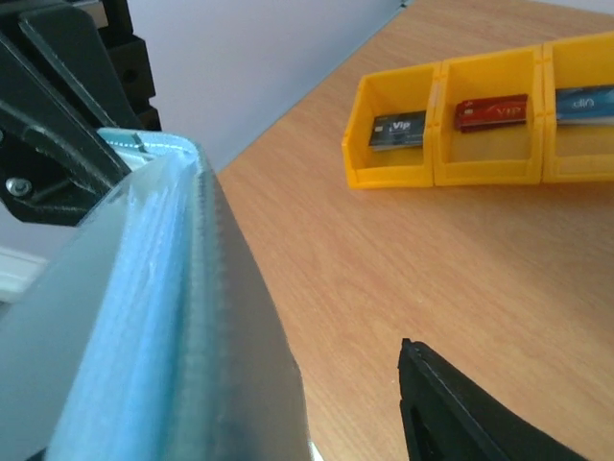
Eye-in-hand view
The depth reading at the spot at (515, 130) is 50.7 centimeters.
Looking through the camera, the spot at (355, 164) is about 53.8 centimeters away.
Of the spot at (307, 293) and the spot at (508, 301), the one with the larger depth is the spot at (307, 293).
